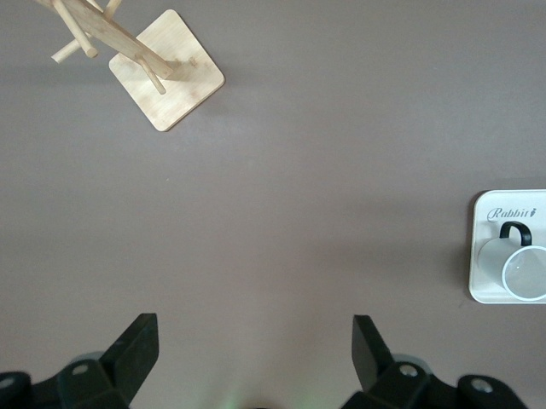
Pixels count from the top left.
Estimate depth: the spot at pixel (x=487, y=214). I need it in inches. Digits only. 24
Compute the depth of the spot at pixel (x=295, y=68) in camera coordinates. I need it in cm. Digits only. 60
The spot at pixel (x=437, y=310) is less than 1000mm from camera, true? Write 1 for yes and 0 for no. 1
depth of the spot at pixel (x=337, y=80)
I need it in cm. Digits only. 60
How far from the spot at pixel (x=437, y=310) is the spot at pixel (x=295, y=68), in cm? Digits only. 54
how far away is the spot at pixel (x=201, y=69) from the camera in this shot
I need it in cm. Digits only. 60
